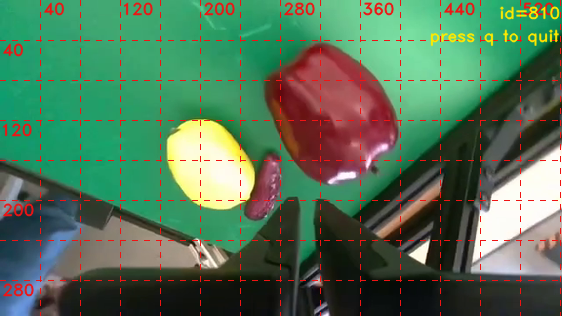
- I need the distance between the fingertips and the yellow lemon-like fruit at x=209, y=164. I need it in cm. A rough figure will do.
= 9
